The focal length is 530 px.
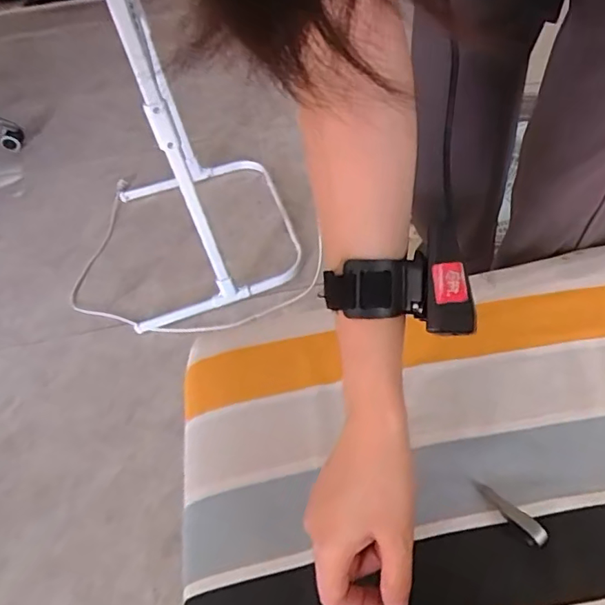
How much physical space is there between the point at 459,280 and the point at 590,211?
30.5cm

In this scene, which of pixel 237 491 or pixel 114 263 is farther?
pixel 114 263

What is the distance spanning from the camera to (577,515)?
0.382 metres

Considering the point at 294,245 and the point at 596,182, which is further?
the point at 294,245

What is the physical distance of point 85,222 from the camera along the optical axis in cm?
129.2

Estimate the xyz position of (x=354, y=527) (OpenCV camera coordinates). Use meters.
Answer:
(0.033, 0.131, 0.322)

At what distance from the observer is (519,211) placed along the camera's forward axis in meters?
0.545

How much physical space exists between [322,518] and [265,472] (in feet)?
0.435

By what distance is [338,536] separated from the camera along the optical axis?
32.3 cm

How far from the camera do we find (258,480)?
456 millimetres

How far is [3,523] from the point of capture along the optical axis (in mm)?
848

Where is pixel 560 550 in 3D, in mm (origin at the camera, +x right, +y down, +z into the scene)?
(184, 175, 369)

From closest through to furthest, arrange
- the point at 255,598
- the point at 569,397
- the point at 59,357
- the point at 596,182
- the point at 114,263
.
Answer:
the point at 255,598
the point at 569,397
the point at 596,182
the point at 59,357
the point at 114,263

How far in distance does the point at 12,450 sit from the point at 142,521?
0.245m

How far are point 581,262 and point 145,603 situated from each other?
0.721 m

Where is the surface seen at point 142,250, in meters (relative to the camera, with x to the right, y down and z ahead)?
(-0.340, -0.119, 1.228)

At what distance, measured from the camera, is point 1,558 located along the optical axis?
824 mm

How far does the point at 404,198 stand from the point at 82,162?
1.294m

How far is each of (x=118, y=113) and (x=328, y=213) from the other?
138.8cm

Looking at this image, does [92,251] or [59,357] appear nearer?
[59,357]

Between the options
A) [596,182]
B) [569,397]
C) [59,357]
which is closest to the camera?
[569,397]

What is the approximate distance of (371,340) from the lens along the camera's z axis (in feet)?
1.081

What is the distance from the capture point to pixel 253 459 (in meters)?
0.468
